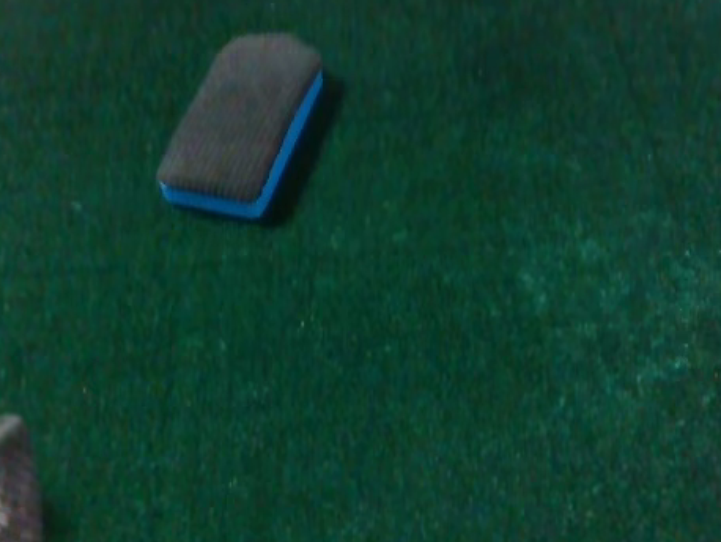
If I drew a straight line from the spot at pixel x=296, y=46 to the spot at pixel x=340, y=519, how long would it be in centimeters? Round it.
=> A straight line from the spot at pixel x=296, y=46 to the spot at pixel x=340, y=519 would be 26 cm long.
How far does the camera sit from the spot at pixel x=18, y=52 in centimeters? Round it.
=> The spot at pixel x=18, y=52 lies at roughly 56 cm from the camera.
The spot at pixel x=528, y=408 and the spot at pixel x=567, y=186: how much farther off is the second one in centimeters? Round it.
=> Taking the spot at pixel x=528, y=408 as the reference, the spot at pixel x=567, y=186 is farther away by 7 cm.
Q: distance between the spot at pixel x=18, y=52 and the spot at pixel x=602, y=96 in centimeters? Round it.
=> The distance of the spot at pixel x=18, y=52 from the spot at pixel x=602, y=96 is about 34 cm.
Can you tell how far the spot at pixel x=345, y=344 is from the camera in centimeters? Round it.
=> The distance between the camera and the spot at pixel x=345, y=344 comes out to 44 cm.
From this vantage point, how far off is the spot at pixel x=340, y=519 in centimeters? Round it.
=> The range from the camera to the spot at pixel x=340, y=519 is 39 cm.
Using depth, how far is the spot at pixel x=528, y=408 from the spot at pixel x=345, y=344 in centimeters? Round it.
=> The spot at pixel x=528, y=408 and the spot at pixel x=345, y=344 sit about 9 cm from each other.
